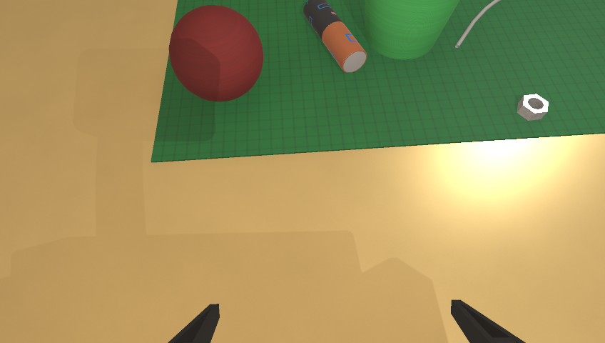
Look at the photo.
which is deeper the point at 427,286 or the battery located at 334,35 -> the battery located at 334,35
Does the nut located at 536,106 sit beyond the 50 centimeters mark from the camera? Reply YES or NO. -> NO
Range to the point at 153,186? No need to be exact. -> 23 centimeters
